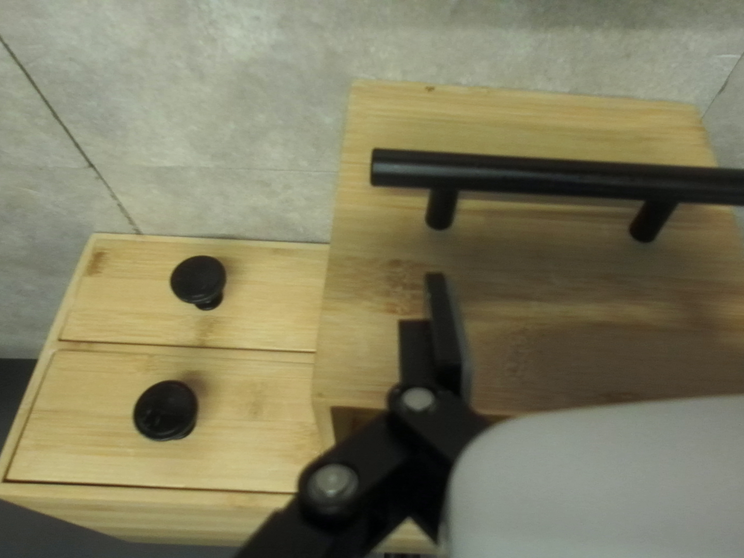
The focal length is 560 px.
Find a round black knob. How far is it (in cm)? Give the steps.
Location: (200, 274)
Edge pixels: (171, 276), (224, 286)
Apparent span = √((224 − 171)² + (286 − 276)²) = 54 px
Physical span ≈ 3.0 cm
Depth = focal length × physical span ÷ apparent span = 560 × 3.0 ÷ 54 = 31.1 cm
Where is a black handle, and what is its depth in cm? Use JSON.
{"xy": [665, 185], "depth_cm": 18.4}
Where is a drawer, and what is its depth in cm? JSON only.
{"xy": [125, 310], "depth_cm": 32.9}
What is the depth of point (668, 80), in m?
0.24
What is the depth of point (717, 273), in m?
0.20
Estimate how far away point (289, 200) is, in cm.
32.4
